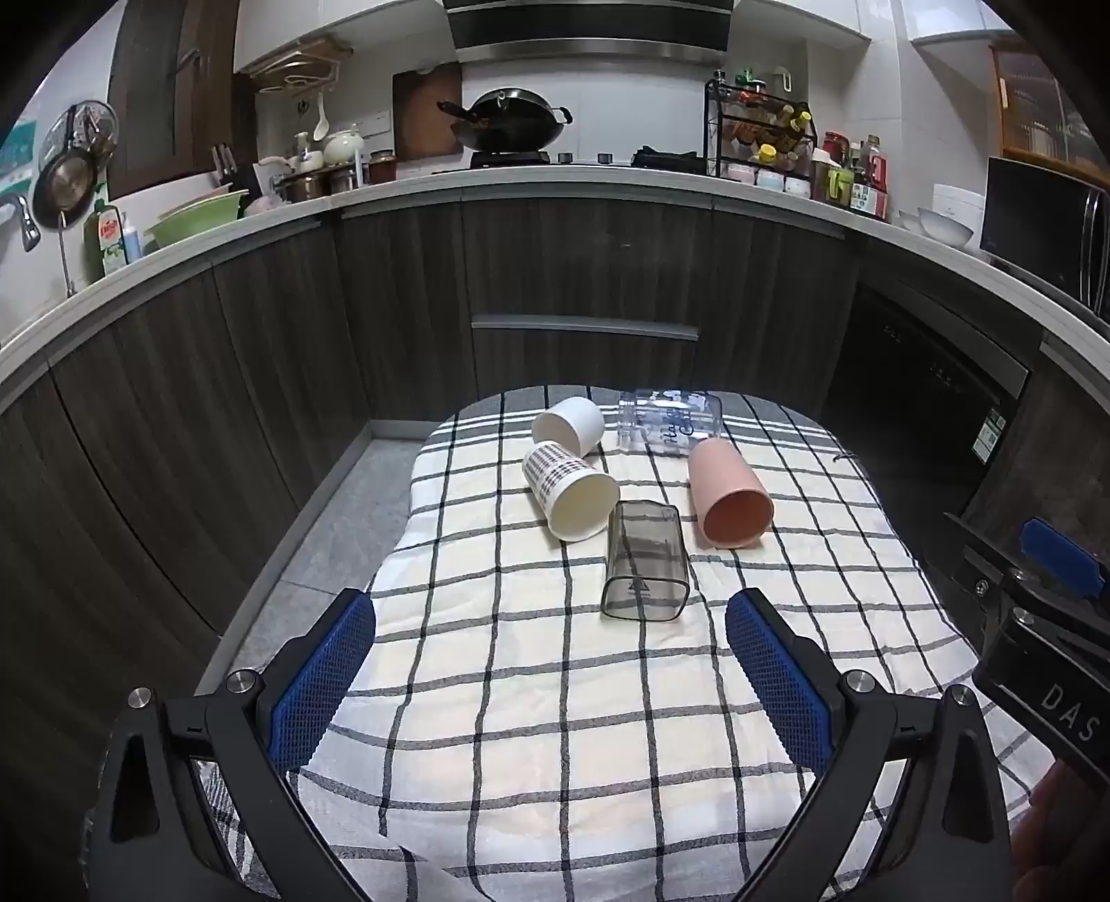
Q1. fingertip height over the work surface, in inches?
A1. The tips are 7.7 inches up.

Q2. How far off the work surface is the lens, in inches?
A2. It's 12.0 inches up.

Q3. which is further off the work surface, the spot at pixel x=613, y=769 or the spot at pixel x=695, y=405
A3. The spot at pixel x=695, y=405 is higher.

